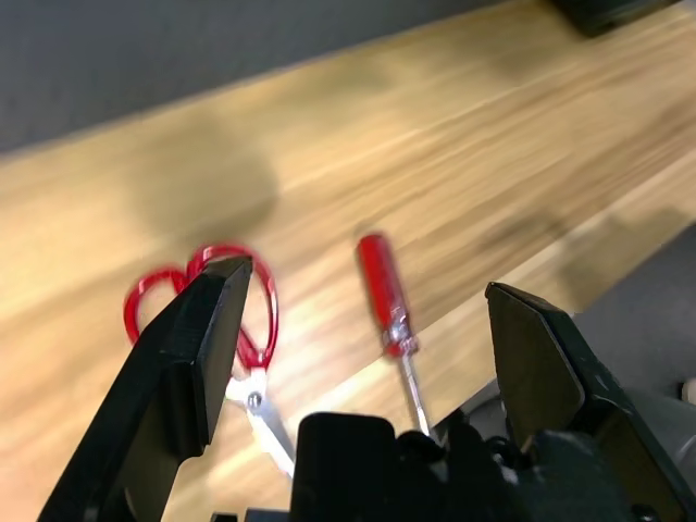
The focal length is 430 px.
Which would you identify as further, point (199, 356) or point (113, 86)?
point (113, 86)

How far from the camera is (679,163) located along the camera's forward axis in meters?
0.380

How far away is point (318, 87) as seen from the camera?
1.177ft

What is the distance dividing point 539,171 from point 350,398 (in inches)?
9.52

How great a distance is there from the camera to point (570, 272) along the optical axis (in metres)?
0.320

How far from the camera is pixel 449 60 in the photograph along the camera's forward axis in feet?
1.283

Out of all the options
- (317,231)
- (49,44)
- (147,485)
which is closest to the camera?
(147,485)

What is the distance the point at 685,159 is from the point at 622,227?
11.4 cm

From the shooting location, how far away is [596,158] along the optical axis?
1.207 ft

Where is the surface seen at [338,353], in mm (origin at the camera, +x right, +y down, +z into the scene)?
(-5, 58, 274)

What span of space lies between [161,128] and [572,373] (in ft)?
1.062

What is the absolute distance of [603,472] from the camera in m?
0.062

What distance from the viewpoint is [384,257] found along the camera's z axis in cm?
29.7

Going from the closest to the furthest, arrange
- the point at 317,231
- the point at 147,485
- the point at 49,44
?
the point at 147,485
the point at 49,44
the point at 317,231

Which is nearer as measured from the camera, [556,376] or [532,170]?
[556,376]

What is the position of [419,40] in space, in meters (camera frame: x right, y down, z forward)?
(0.068, -0.207, 0.396)

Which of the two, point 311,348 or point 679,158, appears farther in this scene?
point 679,158

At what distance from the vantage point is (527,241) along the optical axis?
1.067 ft

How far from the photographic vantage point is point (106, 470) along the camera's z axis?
61 mm

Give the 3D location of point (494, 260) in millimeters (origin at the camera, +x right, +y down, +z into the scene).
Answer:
(109, -2, 315)

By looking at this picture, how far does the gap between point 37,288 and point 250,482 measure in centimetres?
17.8

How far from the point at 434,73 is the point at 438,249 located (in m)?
0.175

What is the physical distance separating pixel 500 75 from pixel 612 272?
0.201 metres
